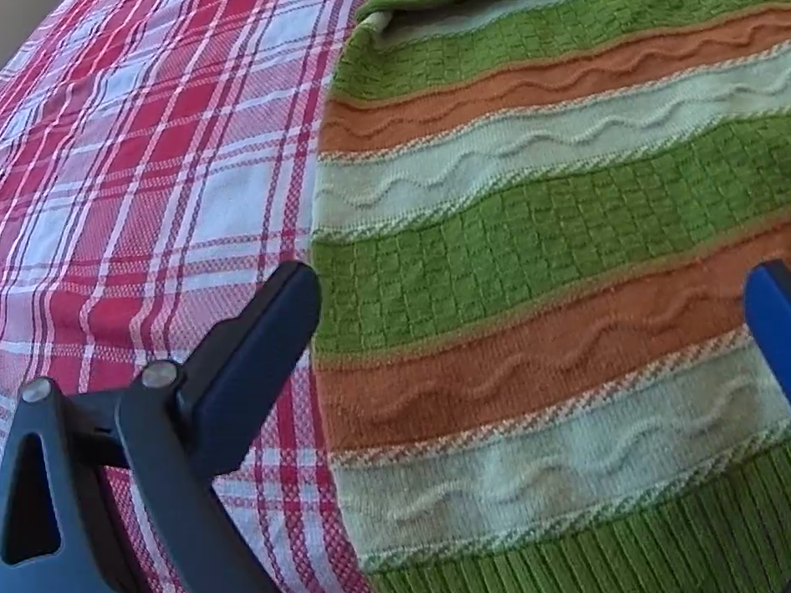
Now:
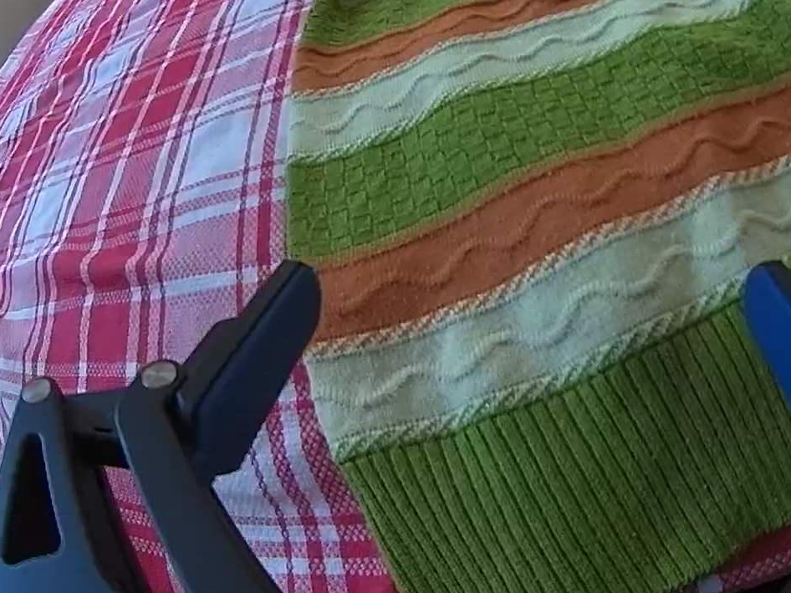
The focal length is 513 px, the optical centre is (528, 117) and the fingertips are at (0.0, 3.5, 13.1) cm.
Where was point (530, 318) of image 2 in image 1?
[582, 445]
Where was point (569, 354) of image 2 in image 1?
[621, 486]
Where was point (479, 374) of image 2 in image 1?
[524, 500]
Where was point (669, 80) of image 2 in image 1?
[743, 186]
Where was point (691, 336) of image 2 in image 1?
[749, 471]
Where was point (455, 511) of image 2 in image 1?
out of view
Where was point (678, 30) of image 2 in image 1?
[752, 125]
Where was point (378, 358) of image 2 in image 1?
[413, 472]
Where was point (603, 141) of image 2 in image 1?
[670, 253]
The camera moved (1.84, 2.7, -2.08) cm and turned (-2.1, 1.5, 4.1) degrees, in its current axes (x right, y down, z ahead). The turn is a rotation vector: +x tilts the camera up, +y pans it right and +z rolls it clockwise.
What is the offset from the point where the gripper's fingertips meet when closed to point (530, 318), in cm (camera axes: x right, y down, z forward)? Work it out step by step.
Same point in image 1: (582, 445)
Lens distortion: too large to triangulate
Depth by eye ≈ 15.0 cm
Right of the camera ≈ 0.1 cm
Down from the camera ≈ 6.2 cm
Offset = (right, down, depth) - fingertips = (0.1, 6.2, 15.0) - (0.0, 3.5, 13.1) = (0.1, 2.7, 1.9) cm
Is that point where the fingertips would close? no
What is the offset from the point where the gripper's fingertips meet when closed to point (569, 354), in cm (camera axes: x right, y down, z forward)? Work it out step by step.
Same point in image 1: (621, 486)
Lens distortion: too large to triangulate
Depth by eye ≈ 14.0 cm
Right of the camera ≈ 1.2 cm
Down from the camera ≈ 7.0 cm
Offset = (right, down, depth) - fingertips = (1.2, 7.0, 14.0) - (0.0, 3.5, 13.1) = (1.2, 3.5, 0.9) cm
Is that point where the fingertips would close? no
